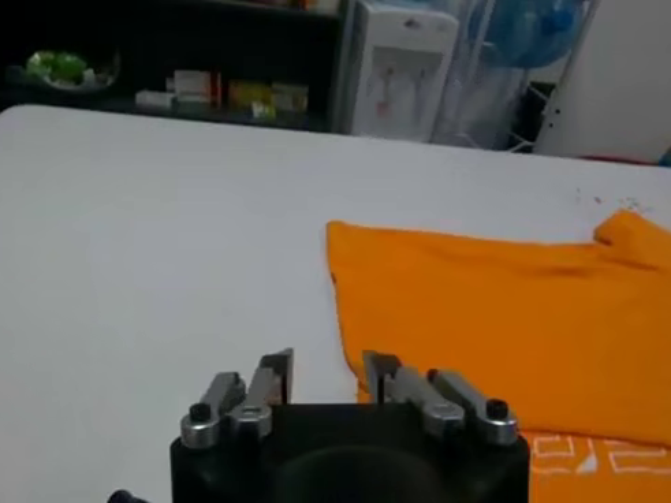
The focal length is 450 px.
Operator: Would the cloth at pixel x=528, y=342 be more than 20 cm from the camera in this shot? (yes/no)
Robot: yes
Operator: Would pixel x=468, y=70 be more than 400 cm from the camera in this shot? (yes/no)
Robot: no
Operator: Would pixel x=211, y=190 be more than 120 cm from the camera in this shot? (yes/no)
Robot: no
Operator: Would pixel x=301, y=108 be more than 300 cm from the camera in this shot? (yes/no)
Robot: no
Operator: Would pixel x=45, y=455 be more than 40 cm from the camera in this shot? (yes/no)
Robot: no
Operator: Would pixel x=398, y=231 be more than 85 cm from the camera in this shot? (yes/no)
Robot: no
